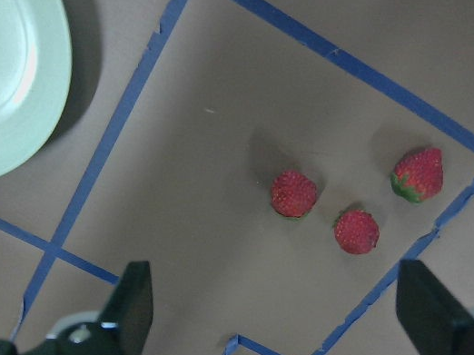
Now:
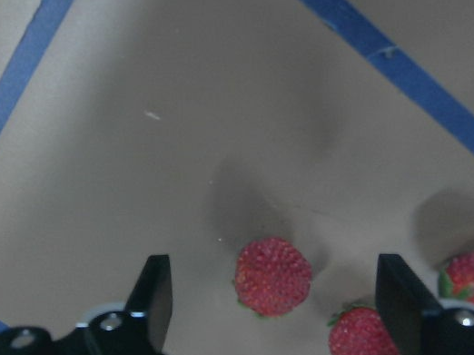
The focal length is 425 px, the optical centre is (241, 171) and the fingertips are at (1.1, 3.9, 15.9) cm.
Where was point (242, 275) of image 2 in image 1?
[275, 194]
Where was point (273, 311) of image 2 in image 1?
[297, 210]
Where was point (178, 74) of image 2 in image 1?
[223, 84]
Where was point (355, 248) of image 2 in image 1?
[340, 170]
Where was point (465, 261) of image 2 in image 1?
[402, 163]
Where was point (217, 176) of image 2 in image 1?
[251, 141]
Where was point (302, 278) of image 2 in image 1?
[311, 188]
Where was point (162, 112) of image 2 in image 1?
[215, 107]
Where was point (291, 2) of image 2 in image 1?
[280, 34]
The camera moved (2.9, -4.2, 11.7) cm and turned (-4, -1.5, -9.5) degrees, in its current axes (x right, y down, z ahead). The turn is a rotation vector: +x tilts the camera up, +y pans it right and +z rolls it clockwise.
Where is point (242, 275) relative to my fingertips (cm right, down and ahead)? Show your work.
Match in image 1: (275, 194)
Lens distortion: small
Corrected for the turn = (275, 194) rotated by (4, 1.5, 9.5) degrees = (284, 171)
Shift in y = 171 − 275 = -104 px
Pixels from centre = 171 − 171 = 0 px
Depth = (focal length × move down − pixels from centre × move ahead) / shift = (425 × (-4.2) − 0 × 11.7) / (-104) = (-1785 − 0) / (-104) = -1785 / (-104) = 17.2 cm
Right of the camera = (x − centre x) × depth / focal length = (242 − 241) × 17.2 / 425 = 0.0 cm
Down from the camera = (y − centre y) × depth / focal length = (275 − 171) × 17.2 / 425 = 4.2 cm
Offset = (right, down, depth) − fingertips = (0.0, 4.2, 17.2) − (1.1, 3.9, 15.9) = (-1.1, 0.3, 1.3) cm
Between the fingers? maybe
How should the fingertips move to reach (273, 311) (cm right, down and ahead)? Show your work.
Match in image 1: (297, 210)
Lens distortion: small
Corrected for the turn = (297, 210) rotated by (4, 1.5, 9.5) degrees = (303, 190)
Shift in y = 190 − 311 = -121 px
Pixels from centre = 190 − 171 = 19 px
Depth = (focal length × move down − pixels from centre × move ahead) / shift = (425 × (-4.2) − 19 × 11.7) / (-121) = (-1785 − 222.3) / (-121) = -2007.3 / (-121) = 16.6 cm
Right of the camera = (x − centre x) × depth / focal length = (273 − 241) × 16.6 / 425 = 1.2 cm
Down from the camera = (y − centre y) × depth / focal length = (311 − 171) × 16.6 / 425 = 5.5 cm
Offset = (right, down, depth) − fingertips = (1.2, 5.5, 16.6) − (1.1, 3.9, 15.9) = (0.1, 1.6, 0.7) cm
Between the fingers? maybe
